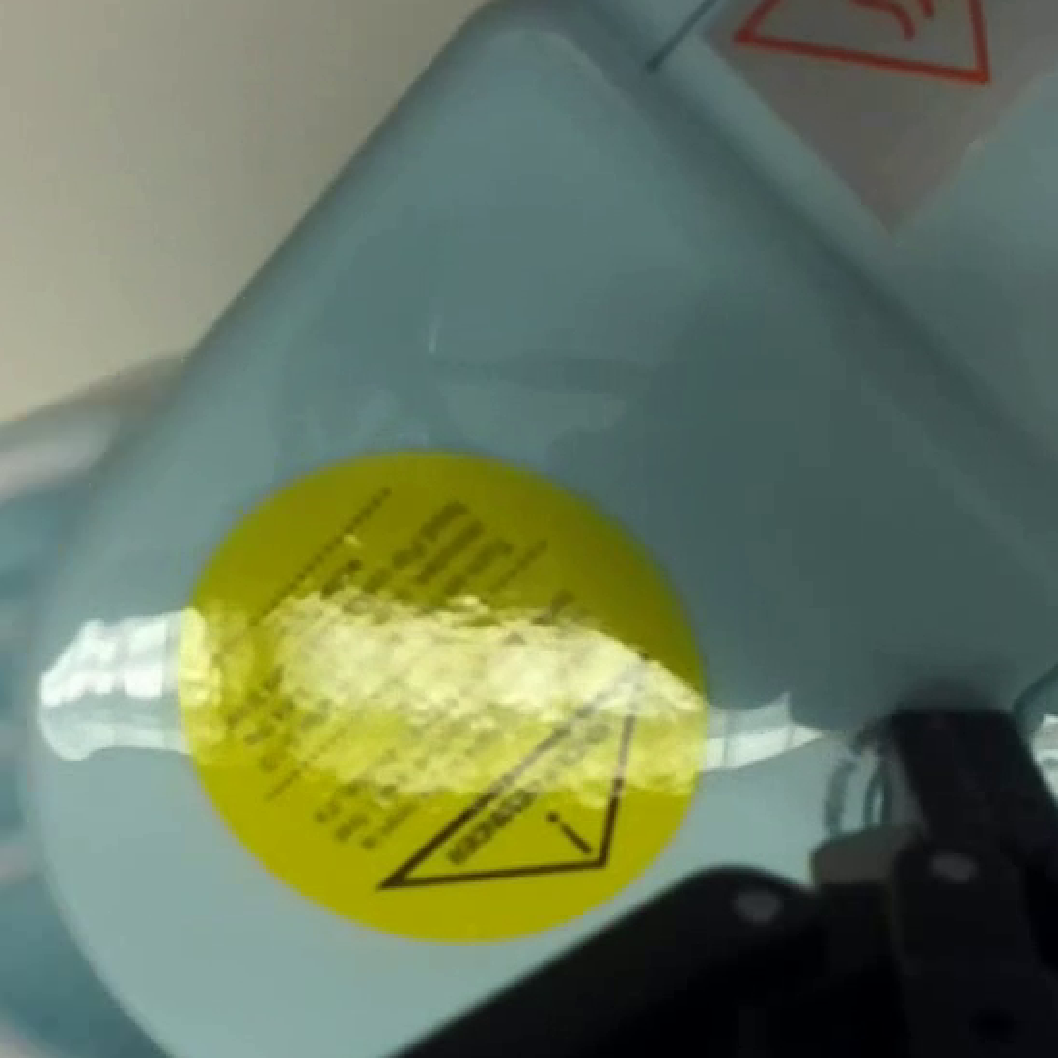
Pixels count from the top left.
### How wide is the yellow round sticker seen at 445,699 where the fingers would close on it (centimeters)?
6.5 cm.

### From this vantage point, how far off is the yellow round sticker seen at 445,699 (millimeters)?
172 mm.

